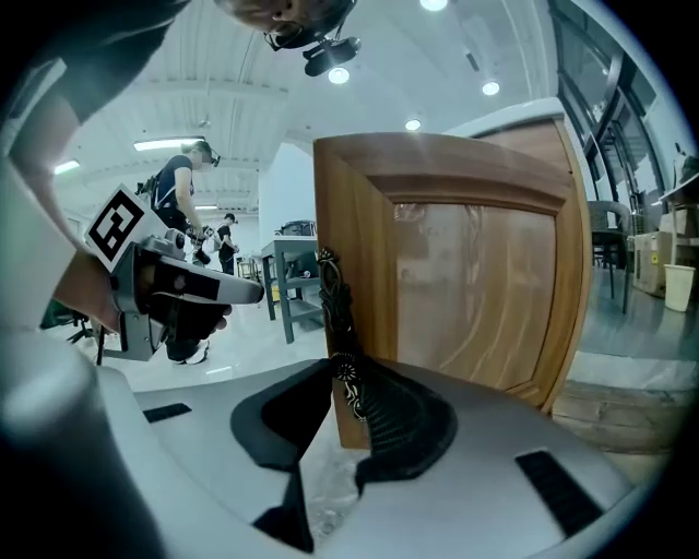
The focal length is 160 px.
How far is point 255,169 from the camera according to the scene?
2.883 meters

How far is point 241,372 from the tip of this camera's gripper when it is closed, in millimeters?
1046

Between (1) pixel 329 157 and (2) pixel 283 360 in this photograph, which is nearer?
(1) pixel 329 157

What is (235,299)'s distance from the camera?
0.150 m

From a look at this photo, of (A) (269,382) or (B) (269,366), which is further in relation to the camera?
(B) (269,366)

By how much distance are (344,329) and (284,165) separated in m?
4.052

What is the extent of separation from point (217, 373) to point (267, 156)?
11.310 ft

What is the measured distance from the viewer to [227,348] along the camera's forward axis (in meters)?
1.056

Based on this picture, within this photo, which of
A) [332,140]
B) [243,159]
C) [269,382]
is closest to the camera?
[269,382]

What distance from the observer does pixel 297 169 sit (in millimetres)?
3309

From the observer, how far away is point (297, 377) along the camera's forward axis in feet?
0.253

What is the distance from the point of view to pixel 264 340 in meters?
1.226

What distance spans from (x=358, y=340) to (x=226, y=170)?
165.71 inches

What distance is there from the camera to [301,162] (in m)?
3.377

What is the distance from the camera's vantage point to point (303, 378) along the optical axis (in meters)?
0.077

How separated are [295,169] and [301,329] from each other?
3.526 m

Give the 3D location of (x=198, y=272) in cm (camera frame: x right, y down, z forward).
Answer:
(-13.5, -0.3, 12.0)

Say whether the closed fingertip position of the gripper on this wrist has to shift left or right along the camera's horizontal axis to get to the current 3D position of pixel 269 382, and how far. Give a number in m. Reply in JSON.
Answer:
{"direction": "left", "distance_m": 0.031}

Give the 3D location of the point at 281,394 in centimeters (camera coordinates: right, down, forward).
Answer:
(-2.9, 5.2, 6.0)

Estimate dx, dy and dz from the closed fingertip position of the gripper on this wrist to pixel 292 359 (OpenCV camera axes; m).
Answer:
(-0.337, 0.471, 0.836)

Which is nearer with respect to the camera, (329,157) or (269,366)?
(329,157)

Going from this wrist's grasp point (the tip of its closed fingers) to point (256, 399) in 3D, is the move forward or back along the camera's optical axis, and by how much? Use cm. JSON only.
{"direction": "back", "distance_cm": 5.3}

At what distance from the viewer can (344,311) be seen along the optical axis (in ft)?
0.339

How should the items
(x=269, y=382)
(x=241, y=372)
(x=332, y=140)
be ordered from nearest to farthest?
(x=269, y=382) < (x=332, y=140) < (x=241, y=372)

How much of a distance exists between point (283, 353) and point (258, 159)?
12.125 ft

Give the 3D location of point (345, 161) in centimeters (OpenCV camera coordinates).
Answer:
(-0.1, -8.1, 10.2)

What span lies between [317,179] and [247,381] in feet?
0.411
